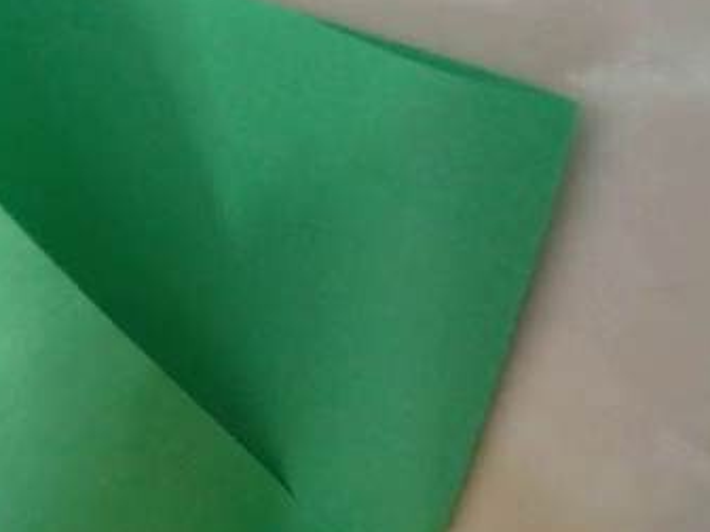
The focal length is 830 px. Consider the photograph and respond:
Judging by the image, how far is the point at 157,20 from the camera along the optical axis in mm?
72

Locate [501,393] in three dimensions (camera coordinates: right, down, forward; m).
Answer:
(0.012, 0.011, 0.072)

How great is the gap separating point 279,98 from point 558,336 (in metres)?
0.030

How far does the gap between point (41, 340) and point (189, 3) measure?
0.037 m

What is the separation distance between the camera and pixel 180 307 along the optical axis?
0.079 metres

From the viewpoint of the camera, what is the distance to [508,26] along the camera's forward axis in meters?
0.063

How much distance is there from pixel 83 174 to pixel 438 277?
34 mm

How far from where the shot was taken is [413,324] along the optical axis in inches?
2.78

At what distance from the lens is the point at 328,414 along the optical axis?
0.077m

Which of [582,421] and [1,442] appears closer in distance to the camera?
[582,421]

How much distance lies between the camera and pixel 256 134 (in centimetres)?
7.1

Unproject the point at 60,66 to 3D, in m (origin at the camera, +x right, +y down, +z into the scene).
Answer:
(-0.027, -0.018, 0.074)

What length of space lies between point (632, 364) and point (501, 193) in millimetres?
16

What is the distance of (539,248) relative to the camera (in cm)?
6.6

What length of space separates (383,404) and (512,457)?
0.012 metres

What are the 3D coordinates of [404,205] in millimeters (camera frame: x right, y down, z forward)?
(4, -5, 67)

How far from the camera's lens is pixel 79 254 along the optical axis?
7.9cm

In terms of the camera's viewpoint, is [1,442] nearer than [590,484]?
No

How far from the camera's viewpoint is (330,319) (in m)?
0.073
